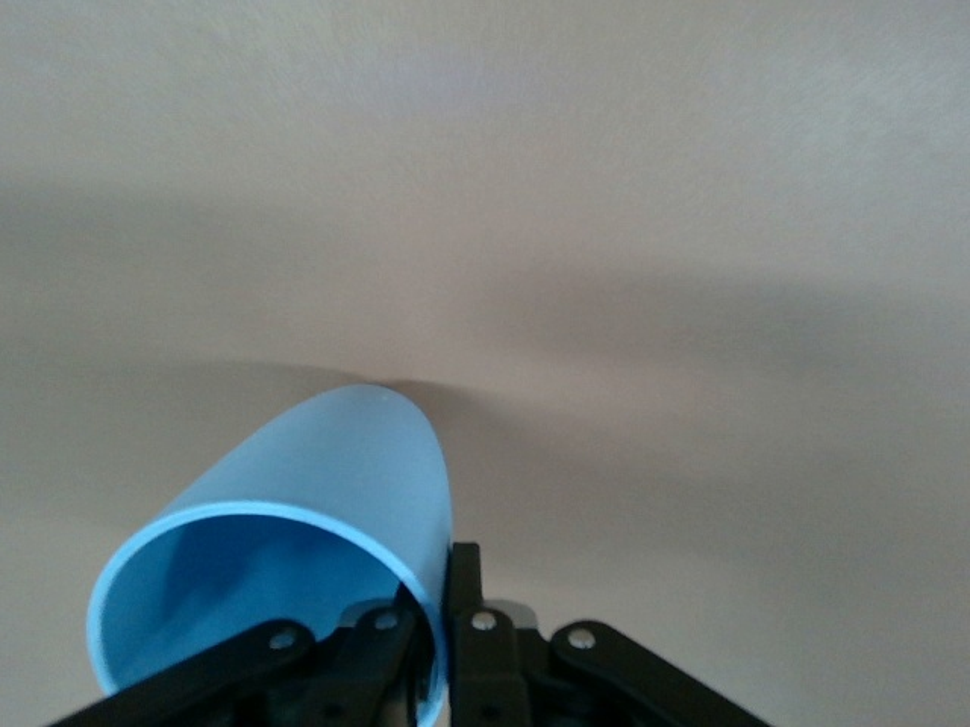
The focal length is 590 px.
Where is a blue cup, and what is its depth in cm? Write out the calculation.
Position in the image: (325, 514)
Edges: (141, 528), (446, 560)
Span in the image = sqrt((446 - 141)**2 + (560 - 528)**2) = 307 px
Real span ~ 6.7 cm
Depth = focal length * real span / span in the image = 590 * 6.7 / 307 = 12.9 cm
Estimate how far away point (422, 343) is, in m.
0.230
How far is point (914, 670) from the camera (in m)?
0.280
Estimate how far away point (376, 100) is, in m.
0.200
